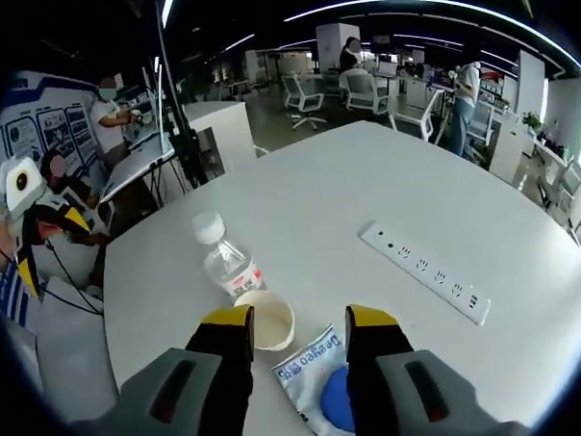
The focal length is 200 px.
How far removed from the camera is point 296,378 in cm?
19.5

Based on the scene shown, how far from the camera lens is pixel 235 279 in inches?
8.32

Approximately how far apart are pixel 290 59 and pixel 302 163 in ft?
17.158

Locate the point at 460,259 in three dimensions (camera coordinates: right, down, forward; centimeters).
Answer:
(32.5, 8.1, 28.3)

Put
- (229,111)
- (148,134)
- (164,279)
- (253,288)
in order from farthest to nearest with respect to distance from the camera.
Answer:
(229,111) → (148,134) → (164,279) → (253,288)

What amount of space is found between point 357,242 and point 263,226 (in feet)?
0.634

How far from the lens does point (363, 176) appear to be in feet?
1.687

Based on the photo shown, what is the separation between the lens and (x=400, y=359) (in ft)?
0.174

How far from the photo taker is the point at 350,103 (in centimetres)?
249.5

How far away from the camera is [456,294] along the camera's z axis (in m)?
0.237

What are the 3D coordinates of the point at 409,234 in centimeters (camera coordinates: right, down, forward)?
(23.4, 3.3, 35.3)

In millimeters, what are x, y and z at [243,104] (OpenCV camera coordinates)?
(-471, -1124, 1758)

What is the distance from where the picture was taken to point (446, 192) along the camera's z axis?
16.71 inches

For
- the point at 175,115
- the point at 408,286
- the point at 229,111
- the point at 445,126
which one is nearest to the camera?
the point at 408,286

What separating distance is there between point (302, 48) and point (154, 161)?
5.542 m

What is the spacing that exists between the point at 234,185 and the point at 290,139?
2.476 m

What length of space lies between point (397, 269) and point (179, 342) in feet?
1.268

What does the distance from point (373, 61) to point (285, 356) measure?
402.3cm

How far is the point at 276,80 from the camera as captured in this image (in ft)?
14.435

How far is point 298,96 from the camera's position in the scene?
2701 mm

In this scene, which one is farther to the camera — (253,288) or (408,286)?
(408,286)

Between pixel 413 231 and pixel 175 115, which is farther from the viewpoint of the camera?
pixel 175 115

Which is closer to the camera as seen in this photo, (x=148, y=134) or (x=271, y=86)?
(x=148, y=134)
